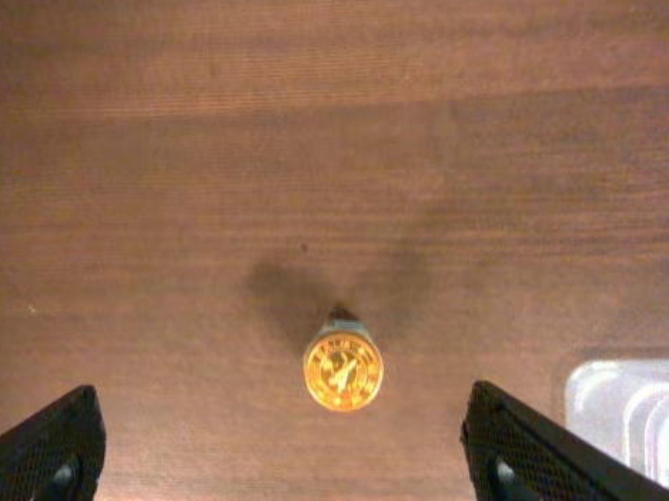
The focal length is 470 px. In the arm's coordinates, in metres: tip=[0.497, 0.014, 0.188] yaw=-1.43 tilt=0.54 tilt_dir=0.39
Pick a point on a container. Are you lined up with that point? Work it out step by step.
Container: at (651, 408)
Spot straight below the gripper: (327, 328)
Error right in the image ~ 0.181 m
Error up in the image ~ -0.046 m
Image right, in the arm's axes = (cos(yaw), sin(yaw)) = (cos(-1.43), sin(-1.43)) = (0.140, -0.990)
Image up, in the arm's axes = (-sin(yaw), cos(yaw)) = (0.990, 0.140)
Move = error right * image right + error up * image up = 0.181 * (0.140, -0.990) + (-0.046) * (0.990, 0.140) = (-0.020, -0.186) m
Goal = tip + move = (0.497, 0.014) + (-0.020, -0.186) = (0.477, -0.172) m
Length of the move = sqrt((-0.020)**2 + (-0.186)**2) = 0.187 m
Lined up (within 0.02 m)? 0.187 >= 0.02, so no
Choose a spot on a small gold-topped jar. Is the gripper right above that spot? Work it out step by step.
Small gold-topped jar: at (345, 376)
Spot straight below the gripper: (327, 328)
Error right in the image ~ 0.010 m
Error up in the image ~ -0.023 m
Image right, in the arm's axes = (cos(yaw), sin(yaw)) = (cos(-1.43), sin(-1.43)) = (0.140, -0.990)
Image up, in the arm's axes = (-sin(yaw), cos(yaw)) = (0.990, 0.140)
Move = error right * image right + error up * image up = 0.010 * (0.140, -0.990) + (-0.023) * (0.990, 0.140) = (-0.021, -0.013) m
Goal = tip + move = (0.497, 0.014) + (-0.021, -0.013) = (0.476, 0.001) m
Length of the move = sqrt((-0.021)**2 + (-0.013)**2) = 0.025 m
Lined up (within 0.02 m)? 0.025 >= 0.02, so no
